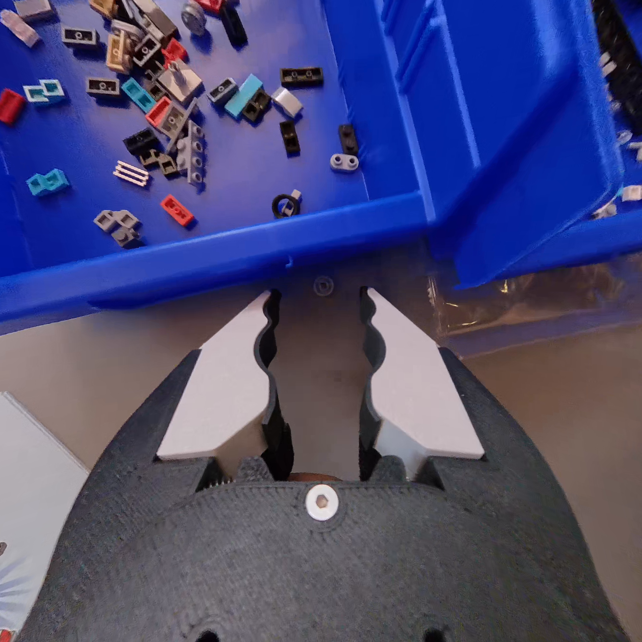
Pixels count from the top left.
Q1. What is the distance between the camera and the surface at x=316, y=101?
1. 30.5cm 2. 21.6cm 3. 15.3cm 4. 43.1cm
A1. 3

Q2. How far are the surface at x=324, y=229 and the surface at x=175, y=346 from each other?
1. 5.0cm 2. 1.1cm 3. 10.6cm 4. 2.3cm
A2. 3

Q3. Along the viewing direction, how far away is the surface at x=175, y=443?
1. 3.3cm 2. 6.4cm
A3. 2

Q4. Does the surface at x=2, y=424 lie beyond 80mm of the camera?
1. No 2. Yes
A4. 2

